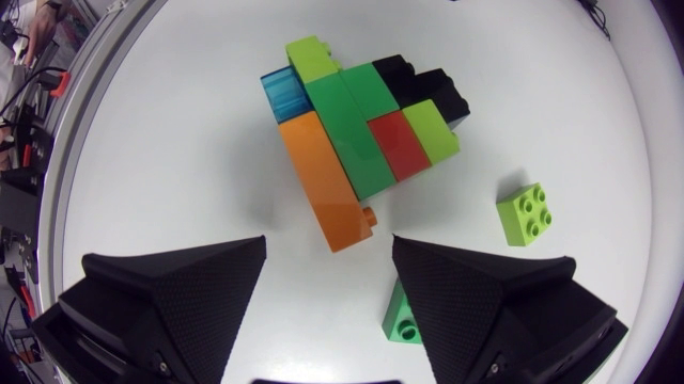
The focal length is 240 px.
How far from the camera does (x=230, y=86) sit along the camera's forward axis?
0.492 feet

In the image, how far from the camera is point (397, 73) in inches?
4.58

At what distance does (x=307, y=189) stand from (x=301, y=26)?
0.449 feet

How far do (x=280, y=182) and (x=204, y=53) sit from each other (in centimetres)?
12.9

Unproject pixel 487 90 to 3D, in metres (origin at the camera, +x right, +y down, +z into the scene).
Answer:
(0.119, -0.069, 0.150)

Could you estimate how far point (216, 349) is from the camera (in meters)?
0.065

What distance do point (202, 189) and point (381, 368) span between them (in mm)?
157

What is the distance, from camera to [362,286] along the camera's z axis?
0.409ft

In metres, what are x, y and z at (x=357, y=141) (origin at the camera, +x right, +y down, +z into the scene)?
(0.011, -0.017, 0.107)

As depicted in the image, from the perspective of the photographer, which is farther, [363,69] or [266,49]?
[266,49]

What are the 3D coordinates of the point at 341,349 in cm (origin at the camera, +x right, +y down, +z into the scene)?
(0.5, 9.9, 11.7)

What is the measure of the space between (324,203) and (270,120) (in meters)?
0.072

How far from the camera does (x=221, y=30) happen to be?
0.534 ft

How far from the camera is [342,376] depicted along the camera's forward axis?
0.112 meters

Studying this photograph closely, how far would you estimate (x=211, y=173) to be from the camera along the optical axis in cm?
13.8

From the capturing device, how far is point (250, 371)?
112 mm

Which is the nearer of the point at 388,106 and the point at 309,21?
the point at 388,106

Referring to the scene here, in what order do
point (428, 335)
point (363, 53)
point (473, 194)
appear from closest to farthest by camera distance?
point (428, 335)
point (473, 194)
point (363, 53)

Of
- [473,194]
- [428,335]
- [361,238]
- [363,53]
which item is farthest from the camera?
[363,53]

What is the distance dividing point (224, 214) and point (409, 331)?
0.121m

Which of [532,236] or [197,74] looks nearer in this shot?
[532,236]

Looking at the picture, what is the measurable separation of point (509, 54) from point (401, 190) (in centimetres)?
17.6

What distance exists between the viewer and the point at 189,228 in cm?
13.1
